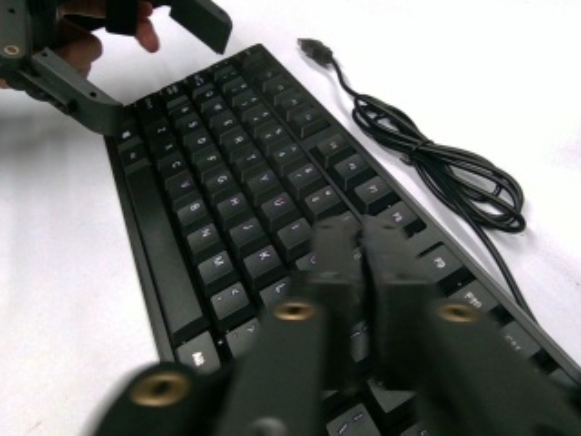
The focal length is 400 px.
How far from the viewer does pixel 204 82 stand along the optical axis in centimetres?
27.6

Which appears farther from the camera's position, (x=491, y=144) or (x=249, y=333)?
(x=491, y=144)

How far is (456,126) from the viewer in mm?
227

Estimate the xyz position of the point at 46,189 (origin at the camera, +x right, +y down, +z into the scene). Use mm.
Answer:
(-162, -19, 271)

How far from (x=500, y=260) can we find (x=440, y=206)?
0.139 feet

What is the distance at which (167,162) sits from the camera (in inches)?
9.14

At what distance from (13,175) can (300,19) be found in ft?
0.844

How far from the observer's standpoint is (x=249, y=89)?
0.841 feet

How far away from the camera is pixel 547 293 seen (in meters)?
0.156

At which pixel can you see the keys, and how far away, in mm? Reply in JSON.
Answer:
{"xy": [238, 198], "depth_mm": 200}

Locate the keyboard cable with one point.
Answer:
[447,171]

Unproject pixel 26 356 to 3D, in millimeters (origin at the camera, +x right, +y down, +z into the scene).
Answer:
(-126, 66, 195)

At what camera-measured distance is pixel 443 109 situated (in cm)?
23.7

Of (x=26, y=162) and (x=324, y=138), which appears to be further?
(x=26, y=162)

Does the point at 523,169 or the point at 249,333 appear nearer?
the point at 249,333

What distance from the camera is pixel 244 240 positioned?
18.3 centimetres

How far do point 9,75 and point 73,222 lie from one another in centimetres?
9.1

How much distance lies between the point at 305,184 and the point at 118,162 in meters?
0.127

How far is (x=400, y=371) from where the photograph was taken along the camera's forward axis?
7.4cm
